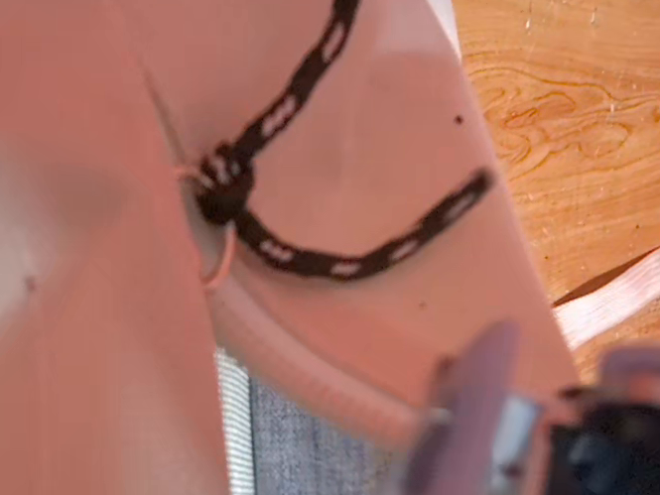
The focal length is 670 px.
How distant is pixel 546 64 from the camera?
0.324 m

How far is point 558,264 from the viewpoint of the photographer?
1.139ft

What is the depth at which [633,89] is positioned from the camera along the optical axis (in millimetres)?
378

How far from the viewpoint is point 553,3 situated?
324mm

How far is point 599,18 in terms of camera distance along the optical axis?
13.79 inches
